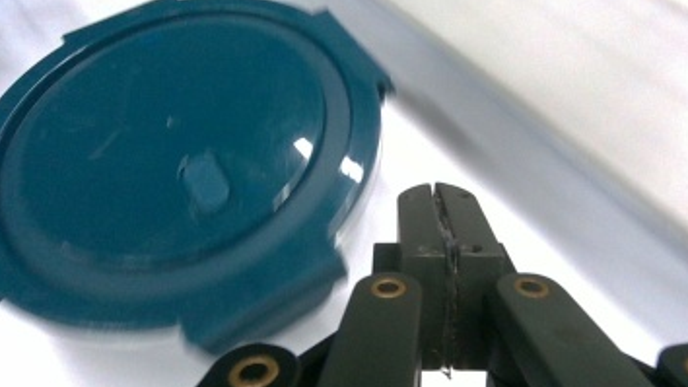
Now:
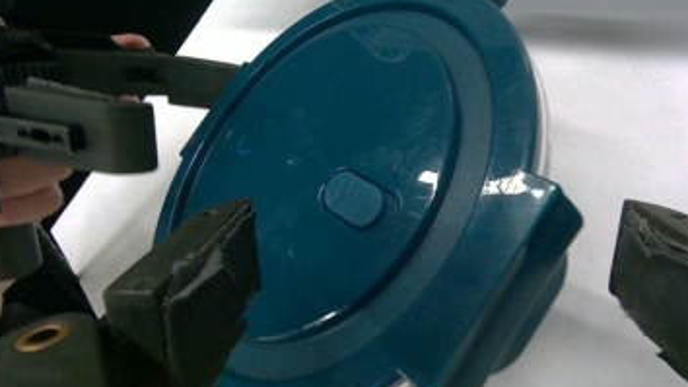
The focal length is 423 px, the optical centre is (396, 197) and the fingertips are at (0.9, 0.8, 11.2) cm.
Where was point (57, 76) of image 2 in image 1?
out of view
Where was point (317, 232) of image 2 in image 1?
[166, 191]
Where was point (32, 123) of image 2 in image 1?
out of view
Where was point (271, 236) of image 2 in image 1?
[124, 168]
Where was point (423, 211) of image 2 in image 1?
[250, 224]
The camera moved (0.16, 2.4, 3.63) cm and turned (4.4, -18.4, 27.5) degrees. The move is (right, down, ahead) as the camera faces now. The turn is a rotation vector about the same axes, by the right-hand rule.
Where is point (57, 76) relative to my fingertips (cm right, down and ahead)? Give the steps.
In image 1: out of view, so can't triangulate
Depth ≈ 17.6 cm
Right of the camera ≈ -14.3 cm
Down from the camera ≈ -5.1 cm
Offset = (right, down, depth) − fingertips = (-14.3, -5.1, 17.6) − (0.9, 0.8, 11.2) = (-15.2, -5.9, 6.4) cm
Between the fingers? no
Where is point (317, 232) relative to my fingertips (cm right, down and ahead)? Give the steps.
In image 1: (166, 191)
Lens distortion: small
With the camera's turn undone = (166, 191) rotated by (-4.4, 18.4, -27.5) degrees = (342, 288)
Shift in y = 288 − 232 = 56 px
Pixels from centre = 288 − 197 = 91 px
Depth = (focal length × move down − pixels from centre × move ahead) / shift = (423 × 2.4 − 91 × 3.63) / 56 = (1015.2 − 330.33) / 56 = 684.87 / 56 = 12.2 cm
Right of the camera = (x − centre x) × depth / focal length = (317 − 396) × 12.2 / 423 = -2.3 cm
Down from the camera = (y − centre y) × depth / focal length = (232 − 197) × 12.2 / 423 = 1.0 cm
Offset = (right, down, depth) − fingertips = (-2.3, 1.0, 12.2) − (0.9, 0.8, 11.2) = (-3.2, 0.2, 1.0) cm
Between the fingers? maybe
